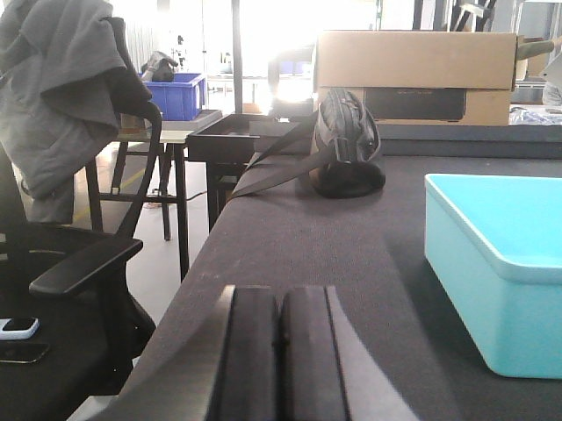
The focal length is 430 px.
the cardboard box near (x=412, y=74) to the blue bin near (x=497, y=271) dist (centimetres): 88
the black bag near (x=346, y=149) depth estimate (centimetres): 75
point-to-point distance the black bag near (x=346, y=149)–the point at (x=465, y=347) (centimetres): 44
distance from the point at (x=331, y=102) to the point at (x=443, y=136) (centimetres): 41
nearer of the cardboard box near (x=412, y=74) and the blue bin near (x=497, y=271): blue bin
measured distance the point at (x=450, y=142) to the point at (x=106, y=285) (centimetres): 85
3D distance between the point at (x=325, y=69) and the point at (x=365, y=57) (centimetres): 11
